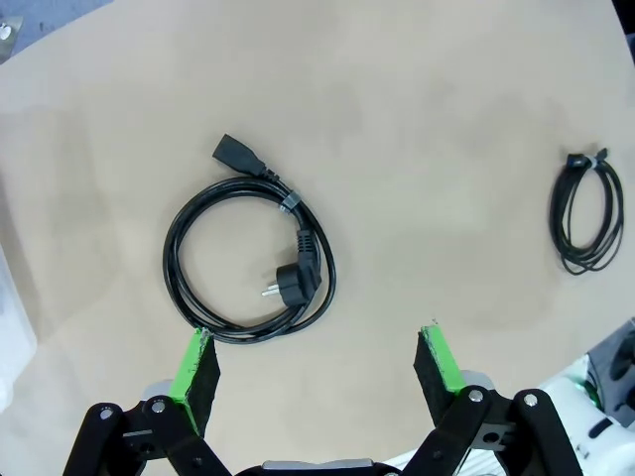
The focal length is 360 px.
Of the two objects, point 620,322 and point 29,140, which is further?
point 620,322

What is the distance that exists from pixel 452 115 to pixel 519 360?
321mm

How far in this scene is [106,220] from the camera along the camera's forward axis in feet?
0.984

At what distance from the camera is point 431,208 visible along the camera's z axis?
34.7 cm

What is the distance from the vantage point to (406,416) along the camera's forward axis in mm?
391

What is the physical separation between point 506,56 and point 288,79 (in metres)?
0.253

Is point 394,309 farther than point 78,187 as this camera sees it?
Yes

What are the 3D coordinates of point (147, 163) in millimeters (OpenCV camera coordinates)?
(-154, -74, 298)

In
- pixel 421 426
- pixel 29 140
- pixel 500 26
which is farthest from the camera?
pixel 421 426

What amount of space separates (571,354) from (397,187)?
388 mm

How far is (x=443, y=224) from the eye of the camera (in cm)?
35.2

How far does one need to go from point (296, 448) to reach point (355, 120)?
1.195 feet

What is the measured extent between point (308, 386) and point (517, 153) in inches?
13.60

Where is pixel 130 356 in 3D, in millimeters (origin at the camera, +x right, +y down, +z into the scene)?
(-192, 116, 325)

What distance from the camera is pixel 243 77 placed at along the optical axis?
29.8 centimetres

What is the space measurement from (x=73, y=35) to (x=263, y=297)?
336mm

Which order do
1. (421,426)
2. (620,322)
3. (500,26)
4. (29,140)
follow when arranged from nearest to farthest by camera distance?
1. (29,140)
2. (500,26)
3. (421,426)
4. (620,322)

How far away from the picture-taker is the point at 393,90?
0.321m

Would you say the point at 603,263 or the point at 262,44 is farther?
the point at 603,263

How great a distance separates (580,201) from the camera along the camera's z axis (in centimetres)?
38.1

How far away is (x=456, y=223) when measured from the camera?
0.355 meters

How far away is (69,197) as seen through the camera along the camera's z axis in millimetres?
289

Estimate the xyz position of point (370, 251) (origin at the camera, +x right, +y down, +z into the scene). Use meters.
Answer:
(0.052, 0.007, 0.345)
